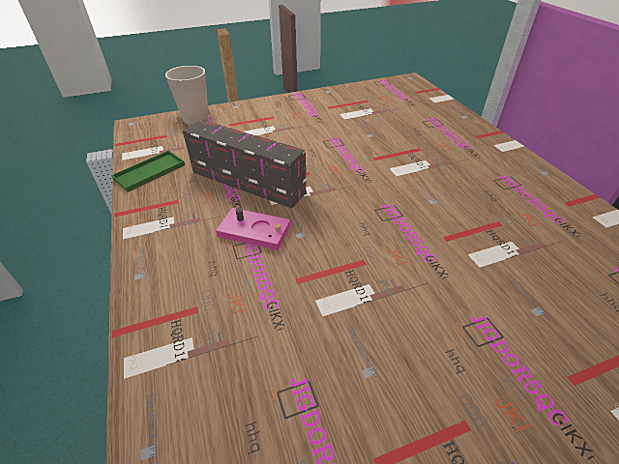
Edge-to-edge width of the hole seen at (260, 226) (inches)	1
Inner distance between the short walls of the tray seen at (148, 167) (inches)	5
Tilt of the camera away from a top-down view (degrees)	47
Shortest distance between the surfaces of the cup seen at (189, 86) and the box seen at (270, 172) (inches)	6
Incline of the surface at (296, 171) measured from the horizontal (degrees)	90
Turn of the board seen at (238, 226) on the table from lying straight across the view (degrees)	18
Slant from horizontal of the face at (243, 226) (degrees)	0
